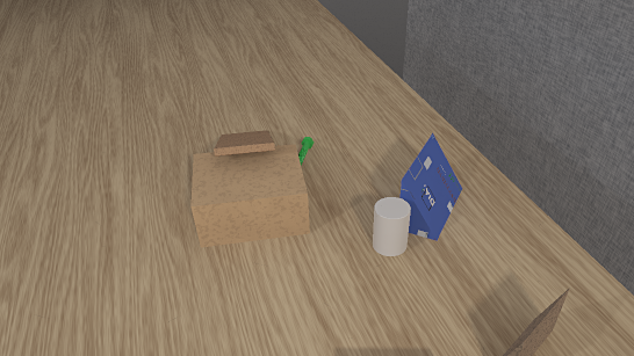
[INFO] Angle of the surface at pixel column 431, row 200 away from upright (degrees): 35
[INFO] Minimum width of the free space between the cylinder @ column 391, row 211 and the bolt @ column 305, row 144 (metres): 0.137
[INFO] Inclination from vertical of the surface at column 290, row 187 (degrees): 90
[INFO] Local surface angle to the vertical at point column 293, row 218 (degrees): 0
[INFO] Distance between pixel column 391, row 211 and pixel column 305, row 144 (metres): 0.188
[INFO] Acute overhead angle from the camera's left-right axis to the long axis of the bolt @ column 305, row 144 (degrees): 77
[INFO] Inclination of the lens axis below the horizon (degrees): 34
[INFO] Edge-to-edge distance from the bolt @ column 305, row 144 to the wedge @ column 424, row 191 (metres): 0.131
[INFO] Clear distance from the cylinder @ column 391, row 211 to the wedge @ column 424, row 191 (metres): 0.008
